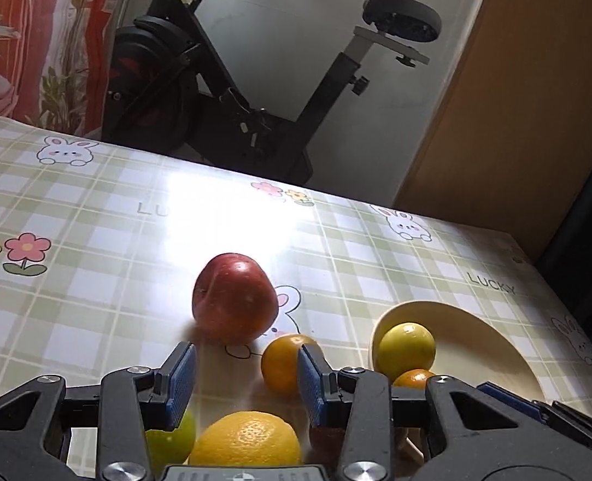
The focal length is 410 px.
the bunny-print tablecloth at (78, 226) distance from viewpoint (m): 0.322
range offset the point at (589, 268) behind the point at (332, 333) (m): 0.238
the point at (387, 131) camera depth (m): 1.352
the bunny-print tablecloth at (78, 226) / the point at (387, 131) distance (m): 1.205
distance from camera to the point at (23, 153) (m): 0.383
distance between the point at (41, 356) and the point at (228, 110) (m): 0.770
the point at (486, 190) distance from lens (m): 0.666
viewer distance to the point at (41, 356) (m): 0.211
